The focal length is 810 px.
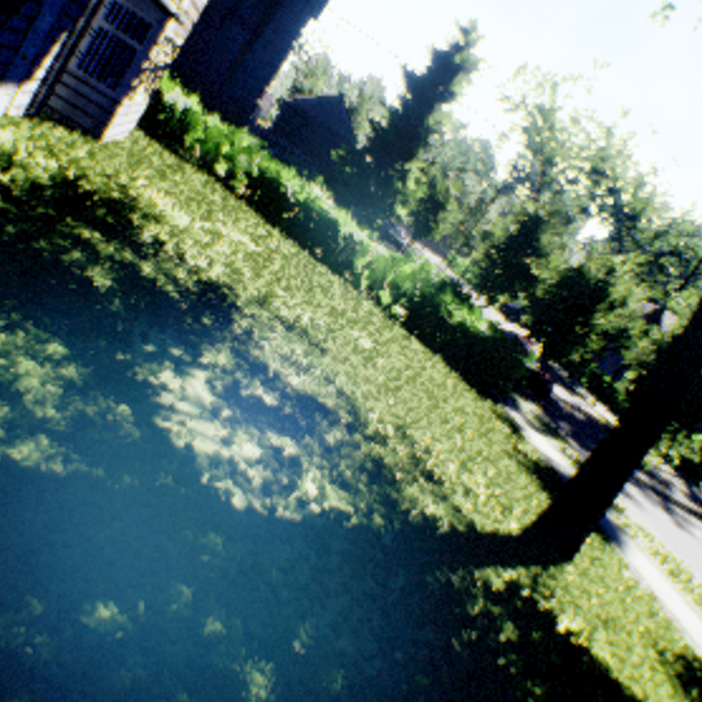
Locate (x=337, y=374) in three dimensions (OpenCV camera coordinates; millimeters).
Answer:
(-242, 342, 12458)

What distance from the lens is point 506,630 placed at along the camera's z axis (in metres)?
8.07

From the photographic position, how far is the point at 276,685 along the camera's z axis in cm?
445

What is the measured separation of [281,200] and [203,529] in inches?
781

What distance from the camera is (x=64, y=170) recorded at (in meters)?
11.0

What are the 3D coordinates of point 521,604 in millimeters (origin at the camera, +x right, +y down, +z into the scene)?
(1857, 2777, 9167)

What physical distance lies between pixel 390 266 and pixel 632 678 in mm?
16749

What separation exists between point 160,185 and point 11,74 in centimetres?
443

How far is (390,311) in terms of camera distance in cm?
2615

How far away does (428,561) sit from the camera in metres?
7.85

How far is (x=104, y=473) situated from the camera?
16.7 ft

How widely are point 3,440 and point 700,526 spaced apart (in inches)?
1130

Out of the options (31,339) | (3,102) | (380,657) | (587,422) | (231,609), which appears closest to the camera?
(231,609)

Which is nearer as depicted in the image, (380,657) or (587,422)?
(380,657)

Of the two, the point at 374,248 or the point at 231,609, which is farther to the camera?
the point at 374,248

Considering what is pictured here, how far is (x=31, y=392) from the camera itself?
5553mm

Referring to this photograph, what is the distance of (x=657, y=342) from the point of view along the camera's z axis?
74.7 feet

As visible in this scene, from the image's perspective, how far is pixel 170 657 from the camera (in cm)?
398

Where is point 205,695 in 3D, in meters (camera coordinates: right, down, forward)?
(-0.70, 1.64, 3.92)

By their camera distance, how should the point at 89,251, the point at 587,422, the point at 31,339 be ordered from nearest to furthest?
the point at 31,339 < the point at 89,251 < the point at 587,422

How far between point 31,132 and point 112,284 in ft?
16.4

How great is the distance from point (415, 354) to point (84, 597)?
18.1 m

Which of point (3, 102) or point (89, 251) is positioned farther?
point (3, 102)
